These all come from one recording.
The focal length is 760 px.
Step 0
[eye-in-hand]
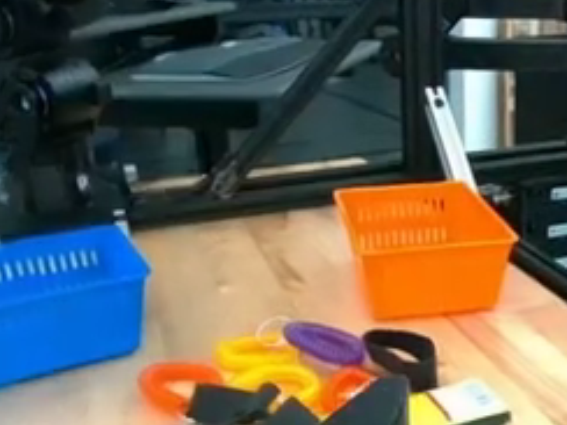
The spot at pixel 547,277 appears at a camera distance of fifty-eight centimetres.
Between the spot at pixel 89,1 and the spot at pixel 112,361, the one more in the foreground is the spot at pixel 112,361.
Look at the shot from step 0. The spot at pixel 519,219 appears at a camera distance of eighty-five centimetres.
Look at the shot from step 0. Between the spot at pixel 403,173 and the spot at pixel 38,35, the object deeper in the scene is the spot at pixel 403,173.
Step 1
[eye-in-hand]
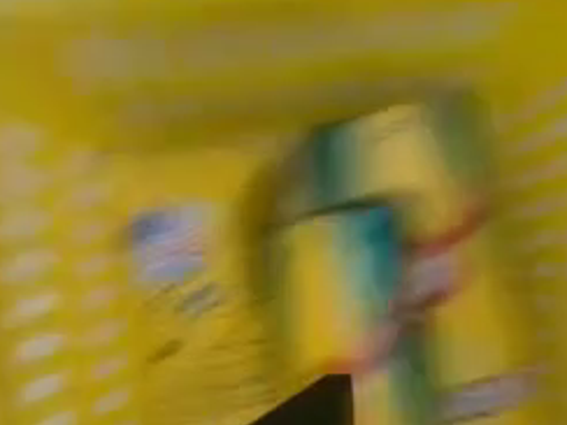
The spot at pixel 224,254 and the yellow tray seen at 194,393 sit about three centimetres from each other.
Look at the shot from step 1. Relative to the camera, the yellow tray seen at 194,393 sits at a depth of nineteen centimetres.
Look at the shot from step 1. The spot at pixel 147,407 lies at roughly nineteen centimetres from the camera.
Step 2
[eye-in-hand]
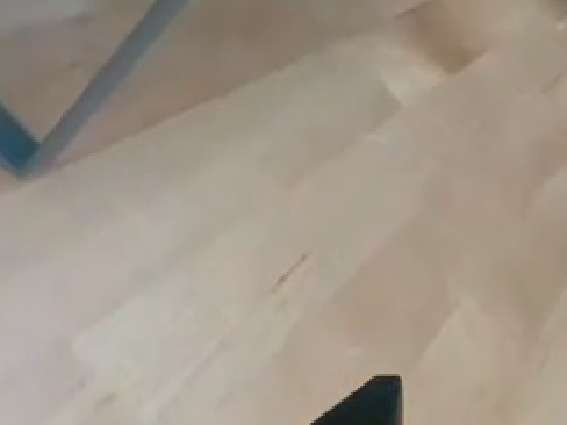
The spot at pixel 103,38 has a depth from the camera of thirty centimetres.
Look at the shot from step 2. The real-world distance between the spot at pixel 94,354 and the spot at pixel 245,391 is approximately five centimetres.
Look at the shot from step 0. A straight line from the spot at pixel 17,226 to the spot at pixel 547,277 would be forty-seven centimetres long.
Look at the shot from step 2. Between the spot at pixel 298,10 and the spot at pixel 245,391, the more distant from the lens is the spot at pixel 298,10.
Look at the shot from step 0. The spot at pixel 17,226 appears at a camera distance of seventy-three centimetres.
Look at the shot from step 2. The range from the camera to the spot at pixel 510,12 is fifty-five centimetres.
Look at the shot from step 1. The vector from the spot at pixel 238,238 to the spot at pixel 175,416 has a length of five centimetres.
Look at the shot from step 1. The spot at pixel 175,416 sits nineteen centimetres from the camera.
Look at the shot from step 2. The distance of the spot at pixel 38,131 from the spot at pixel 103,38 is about five centimetres.
